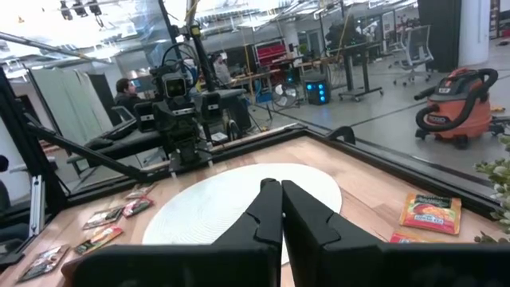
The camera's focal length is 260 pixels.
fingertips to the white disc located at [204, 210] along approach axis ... 34 centimeters
